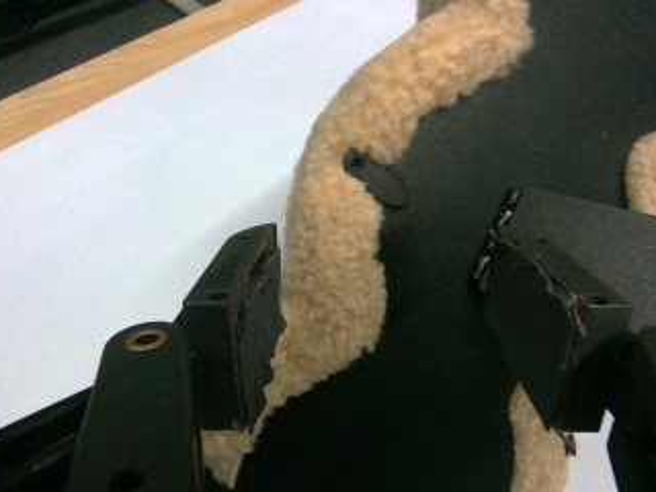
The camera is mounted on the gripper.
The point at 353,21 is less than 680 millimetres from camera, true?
yes
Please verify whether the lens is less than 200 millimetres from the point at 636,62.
yes
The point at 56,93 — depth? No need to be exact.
377 millimetres
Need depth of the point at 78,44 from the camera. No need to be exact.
1646 millimetres
